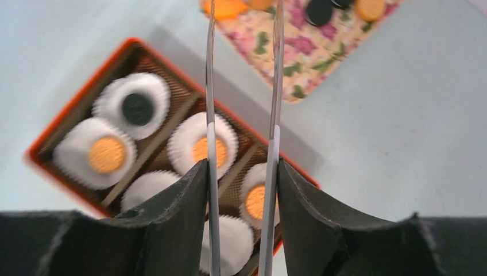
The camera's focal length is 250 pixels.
- Can you tell me whether moving the gripper 30 centimetres forward would bring its fingertips beyond the black cookie located at (137, 107)?
- yes
- Is the orange-tan cookie located at (107, 153) more than 10 centimetres distant from the gripper fingertips along a straight line?
- yes
- To be placed on the black cookie located at (137, 107), does the orange-tan cookie located at (107, 153) have to go down or up in the frame?
- up
- Hey, can you tell whether the black cookie located at (137, 107) is left or right of the gripper in this picture?
- left
